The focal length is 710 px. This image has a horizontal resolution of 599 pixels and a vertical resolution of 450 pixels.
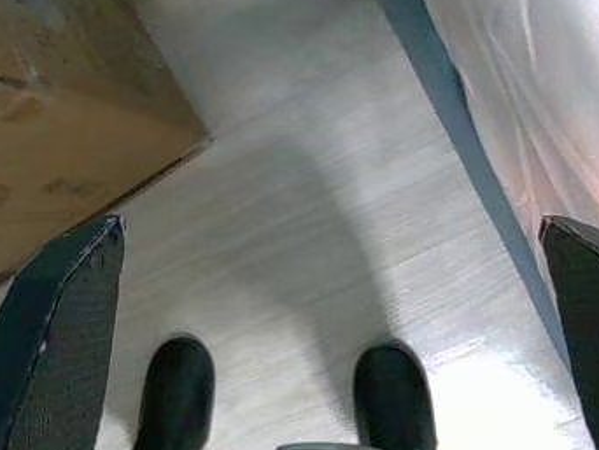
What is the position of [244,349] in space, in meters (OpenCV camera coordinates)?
(-0.054, 0.117, 0.695)

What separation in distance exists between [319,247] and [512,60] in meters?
0.39

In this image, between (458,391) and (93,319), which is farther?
(458,391)

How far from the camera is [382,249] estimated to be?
0.67m

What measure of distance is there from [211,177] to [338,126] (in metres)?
0.14

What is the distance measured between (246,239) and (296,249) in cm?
5.1

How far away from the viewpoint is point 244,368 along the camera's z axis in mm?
694

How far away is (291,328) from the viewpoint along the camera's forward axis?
690 mm

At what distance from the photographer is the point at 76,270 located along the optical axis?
0.286 feet

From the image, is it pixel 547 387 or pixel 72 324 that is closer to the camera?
pixel 72 324

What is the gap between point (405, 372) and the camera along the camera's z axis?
0.66 meters

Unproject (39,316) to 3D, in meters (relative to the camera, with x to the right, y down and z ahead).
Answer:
(-0.029, 0.010, 0.079)

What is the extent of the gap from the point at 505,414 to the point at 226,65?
1.366ft

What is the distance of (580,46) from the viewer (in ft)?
0.88

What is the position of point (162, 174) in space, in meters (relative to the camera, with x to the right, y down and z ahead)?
(-0.141, -0.053, 0.718)

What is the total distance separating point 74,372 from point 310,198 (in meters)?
0.60

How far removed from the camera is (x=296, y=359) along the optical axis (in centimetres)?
68.8

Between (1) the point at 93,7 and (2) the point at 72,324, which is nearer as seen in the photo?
(2) the point at 72,324

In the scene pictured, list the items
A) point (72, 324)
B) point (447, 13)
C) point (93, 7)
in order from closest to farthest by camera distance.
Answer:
point (72, 324) < point (447, 13) < point (93, 7)

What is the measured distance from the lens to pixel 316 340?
68.7cm

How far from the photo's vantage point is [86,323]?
0.09 m

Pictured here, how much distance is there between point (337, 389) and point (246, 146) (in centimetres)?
24.6

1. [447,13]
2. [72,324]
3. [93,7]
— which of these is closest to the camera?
[72,324]
